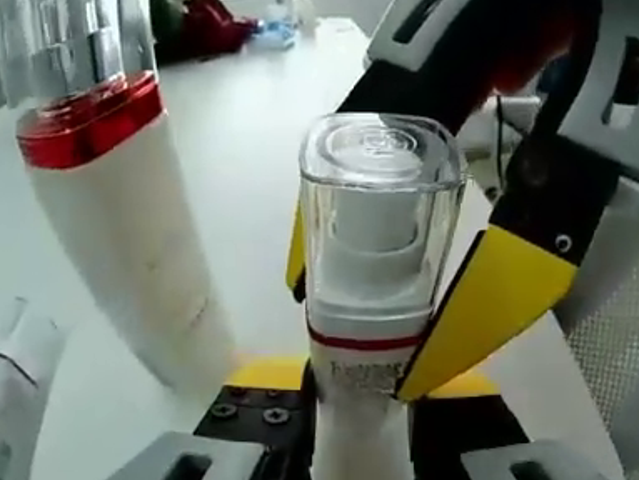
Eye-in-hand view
| nearer of the small white bottle at pixel 377,240 and the table at pixel 246,104 | small white bottle |
| the spot at 129,339 range from camera (cm) | 10.9 |
| closest to lens, the tall white pump bottle at pixel 112,179 or the spot at 172,337 | tall white pump bottle at pixel 112,179 |
| est. distance the small white bottle at pixel 377,240 to the spot at 112,430 (cm) | 15.4 |
| the spot at 366,120 camera range (cm) | 6.6 |
